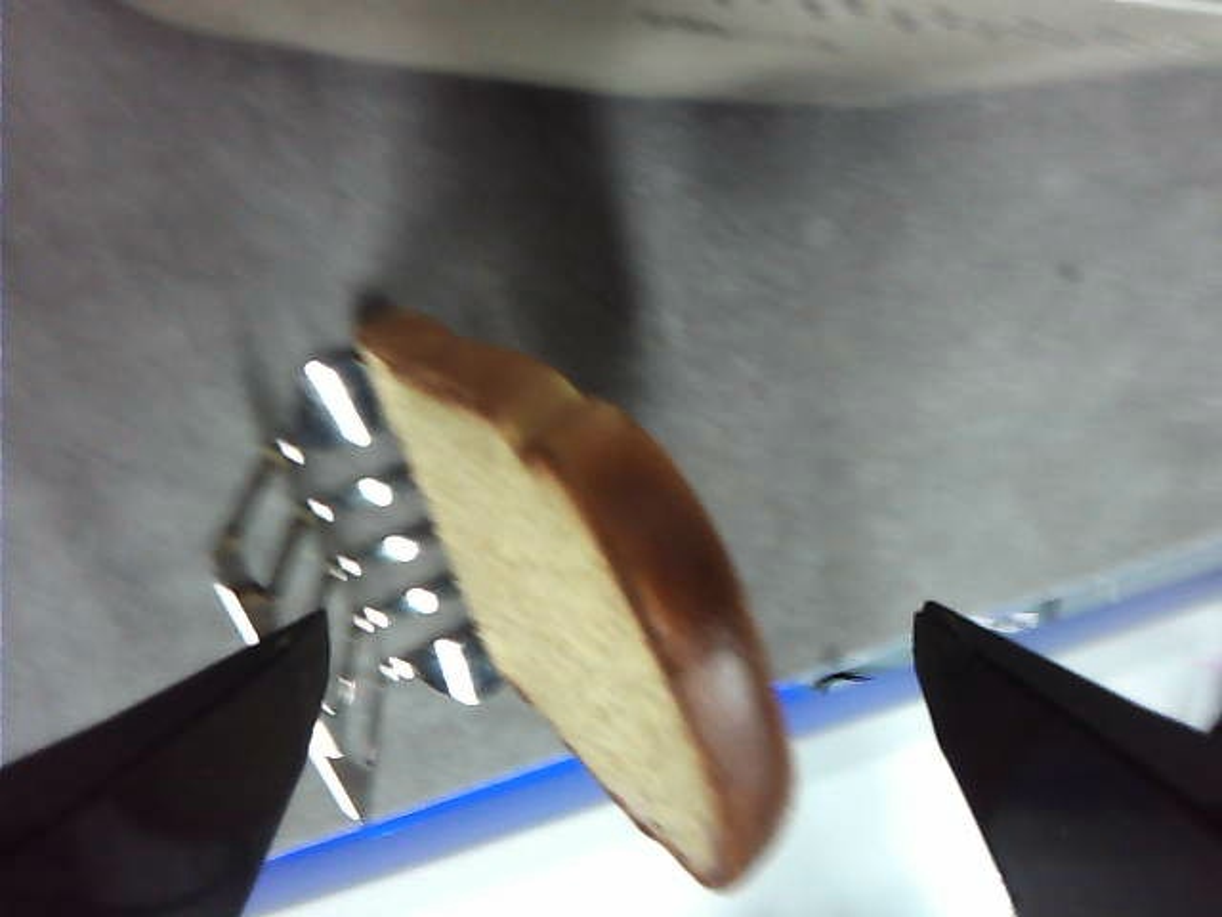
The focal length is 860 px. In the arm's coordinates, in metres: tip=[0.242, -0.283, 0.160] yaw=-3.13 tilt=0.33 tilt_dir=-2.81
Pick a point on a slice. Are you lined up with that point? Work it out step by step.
Slice: pixel (575, 595)
Going straight down, the gripper lands at: (585, 599)
Gap right in the image ≈ 0.001 m
Gap up in the image ≈ -0.004 m
Image right, in the arm's axes = (cos(yaw), sin(yaw)) = (cos(-3.13), sin(-3.13)) = (-1.000, -0.012)
Image up, in the arm's axes = (-sin(yaw), cos(yaw)) = (0.012, -1.000)
Move = gap right * image right + gap up * image up = 0.001 * (-1.000, -0.012) + (-0.004) * (0.012, -1.000) = (-0.001, 0.004) m
Target = tip + move = (0.242, -0.283) + (-0.001, 0.004) = (0.241, -0.279) m
Distance to move = sqrt((-0.001)^2 + 0.004^2) = 0.004 m
Lined up (within 0.02 m)? 0.004 < 0.02, so yes
